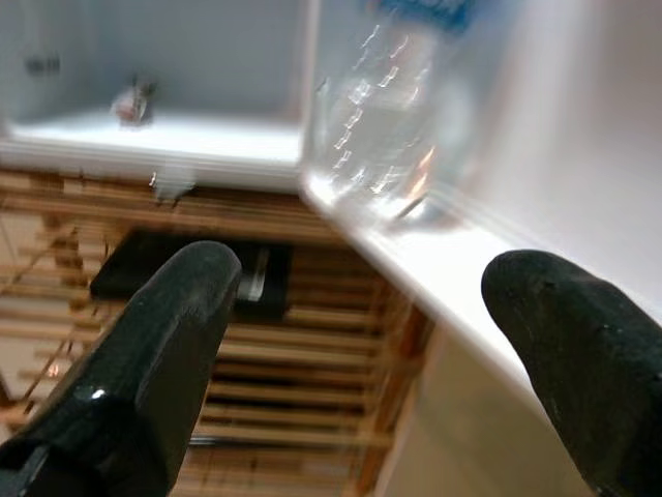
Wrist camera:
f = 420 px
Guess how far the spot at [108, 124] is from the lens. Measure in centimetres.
~49.8 centimetres
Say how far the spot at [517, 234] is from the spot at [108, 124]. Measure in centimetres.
~47.2 centimetres
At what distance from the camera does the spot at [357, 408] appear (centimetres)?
~77.2 centimetres
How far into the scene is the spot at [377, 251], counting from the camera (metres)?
~0.265 metres
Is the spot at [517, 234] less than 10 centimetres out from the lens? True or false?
False
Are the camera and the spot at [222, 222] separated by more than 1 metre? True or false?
False
